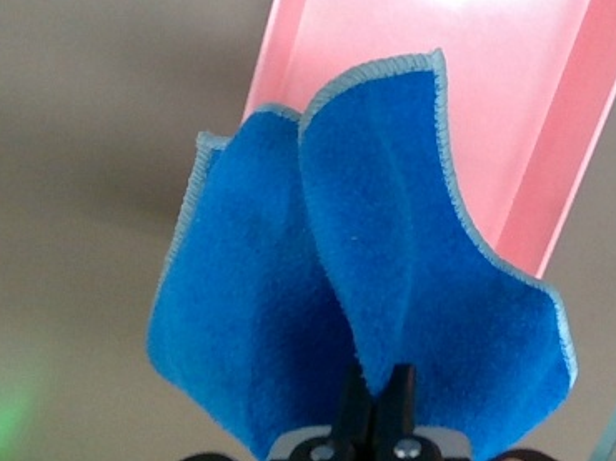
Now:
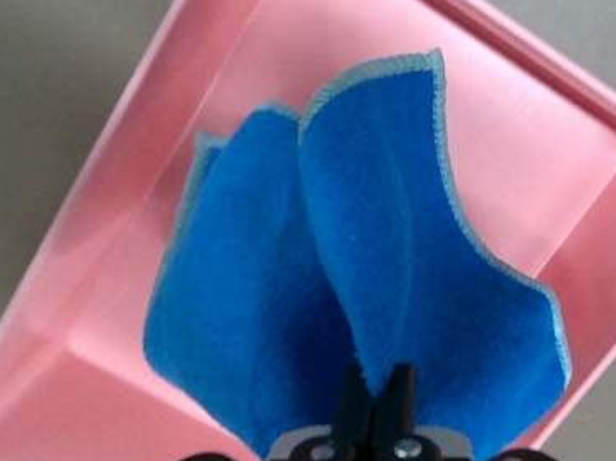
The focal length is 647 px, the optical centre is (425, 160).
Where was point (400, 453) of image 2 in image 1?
on the gripper
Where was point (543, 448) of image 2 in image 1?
[601, 211]
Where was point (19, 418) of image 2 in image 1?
hidden
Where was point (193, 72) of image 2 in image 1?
out of view
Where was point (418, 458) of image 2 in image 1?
on the gripper
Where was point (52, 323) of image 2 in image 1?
hidden
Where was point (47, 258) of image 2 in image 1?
hidden
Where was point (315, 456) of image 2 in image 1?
on the gripper
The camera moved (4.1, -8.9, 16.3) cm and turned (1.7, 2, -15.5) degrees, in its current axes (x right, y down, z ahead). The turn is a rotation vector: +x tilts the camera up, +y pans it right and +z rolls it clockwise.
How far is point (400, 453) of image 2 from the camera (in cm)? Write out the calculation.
In image 1: it moves with the camera, so can't triangulate
Depth by eye ≈ 11.5 cm
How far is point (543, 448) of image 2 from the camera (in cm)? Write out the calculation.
In image 1: (601, 211)
Lens distortion: small
Without the rotation = (601, 211) rotated by (-1.7, -2, 15.5) degrees = (555, 272)
Disparity in y = 272 - 448 = -176 px
Pixels from centre = 272 - 160 = 112 px
Depth = (focal length × move down - pixels from centre × move ahead) / disparity = (647 × (-8.9) - 112 × 16.3) / (-176) = (-5758.3 - 1825.6) / (-176) = -7583.9 / (-176) = 43.1 cm
